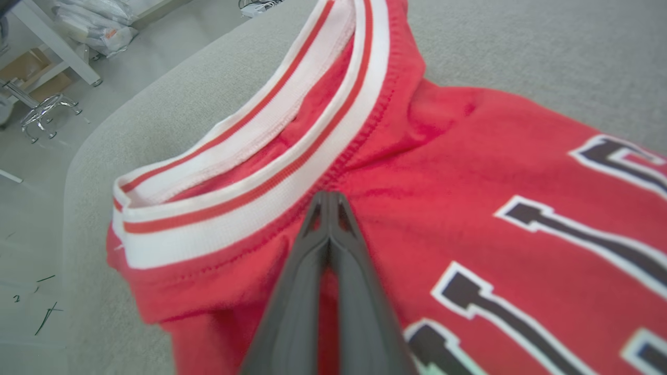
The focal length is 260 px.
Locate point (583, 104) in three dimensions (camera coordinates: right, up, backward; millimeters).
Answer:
(134, 43, -130)

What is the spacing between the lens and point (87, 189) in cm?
19.0

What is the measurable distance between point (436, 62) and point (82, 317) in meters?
0.27

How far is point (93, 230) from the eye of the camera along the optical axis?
0.17 metres

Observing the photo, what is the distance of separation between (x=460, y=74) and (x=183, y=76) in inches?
9.90

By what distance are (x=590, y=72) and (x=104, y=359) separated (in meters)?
0.31

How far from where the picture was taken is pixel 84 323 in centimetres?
13.0

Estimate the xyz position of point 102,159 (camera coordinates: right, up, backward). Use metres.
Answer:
(-0.189, 0.021, -0.204)

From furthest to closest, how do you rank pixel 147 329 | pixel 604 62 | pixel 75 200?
pixel 75 200 → pixel 604 62 → pixel 147 329

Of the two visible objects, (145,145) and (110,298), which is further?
(145,145)

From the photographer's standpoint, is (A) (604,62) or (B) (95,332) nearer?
(B) (95,332)

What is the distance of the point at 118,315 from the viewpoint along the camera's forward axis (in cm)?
12.8

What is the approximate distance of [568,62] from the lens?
153mm

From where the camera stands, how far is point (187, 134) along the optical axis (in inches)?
7.58

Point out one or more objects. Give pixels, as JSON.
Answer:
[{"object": "striped collar band", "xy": [250, 192]}]

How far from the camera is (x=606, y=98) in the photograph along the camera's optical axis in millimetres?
130

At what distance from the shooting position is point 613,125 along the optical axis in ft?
0.39
